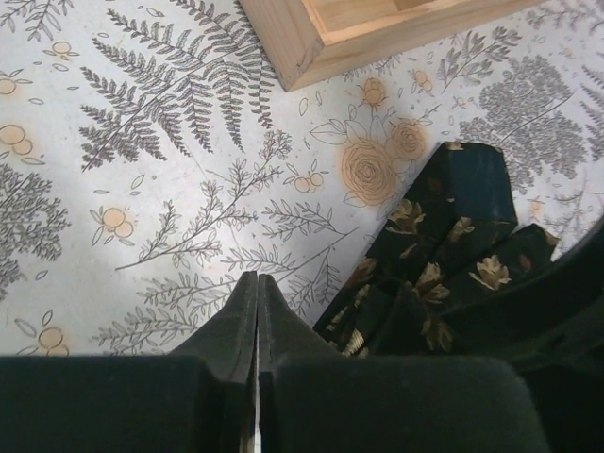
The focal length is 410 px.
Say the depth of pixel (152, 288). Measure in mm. about 192 mm
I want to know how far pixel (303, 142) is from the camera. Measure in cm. about 24.3 cm
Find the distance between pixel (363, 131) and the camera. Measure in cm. about 26.4 cm
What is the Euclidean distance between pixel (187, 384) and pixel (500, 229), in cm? about 29.1 cm
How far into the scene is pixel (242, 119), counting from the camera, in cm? about 22.9 cm
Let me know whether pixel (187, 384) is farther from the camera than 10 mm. yes
